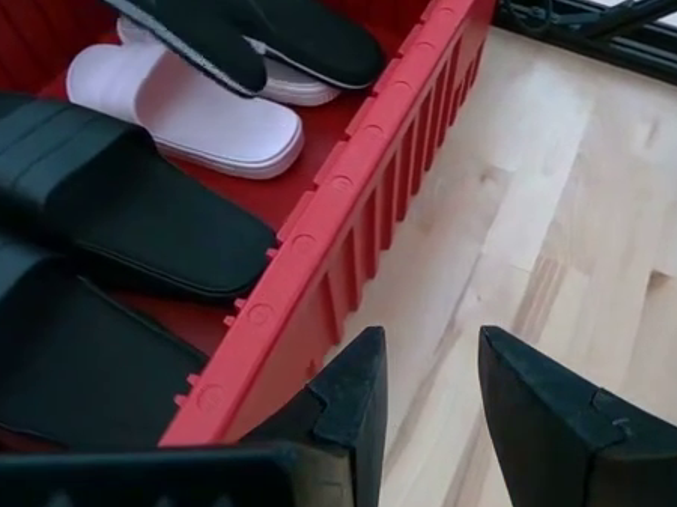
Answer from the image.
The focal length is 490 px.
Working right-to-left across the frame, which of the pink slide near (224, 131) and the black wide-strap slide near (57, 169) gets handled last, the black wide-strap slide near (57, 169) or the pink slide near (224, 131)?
the black wide-strap slide

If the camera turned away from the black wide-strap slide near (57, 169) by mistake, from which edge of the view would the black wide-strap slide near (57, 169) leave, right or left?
left

